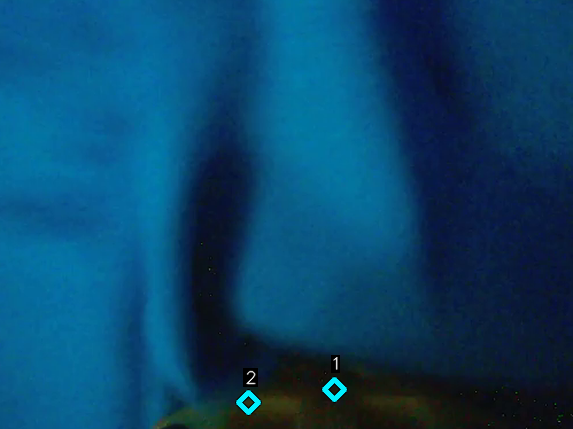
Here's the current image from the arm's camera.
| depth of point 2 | 71 millimeters |
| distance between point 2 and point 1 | 14 millimeters |
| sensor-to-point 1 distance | 73 millimeters |
